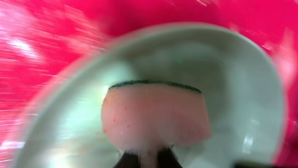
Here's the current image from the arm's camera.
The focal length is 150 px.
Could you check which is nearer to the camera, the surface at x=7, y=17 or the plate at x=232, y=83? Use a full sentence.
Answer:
In the depth comparison of the surface at x=7, y=17 and the plate at x=232, y=83, the closer one is the surface at x=7, y=17.
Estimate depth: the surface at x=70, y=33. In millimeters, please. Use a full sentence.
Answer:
Along the camera's viewing axis, the surface at x=70, y=33 is 71 millimeters out.
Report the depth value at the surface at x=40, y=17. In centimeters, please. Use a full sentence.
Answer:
In camera coordinates, the surface at x=40, y=17 has a depth of 6.5 centimeters.
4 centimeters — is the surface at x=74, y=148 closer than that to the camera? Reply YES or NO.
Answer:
NO.
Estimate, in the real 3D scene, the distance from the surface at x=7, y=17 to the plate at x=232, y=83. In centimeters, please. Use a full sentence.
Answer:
From the surface at x=7, y=17 to the plate at x=232, y=83 it is 13.9 centimeters.
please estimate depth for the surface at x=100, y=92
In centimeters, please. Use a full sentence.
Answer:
Relative to the camera, the surface at x=100, y=92 sits at a depth of 8.8 centimeters.
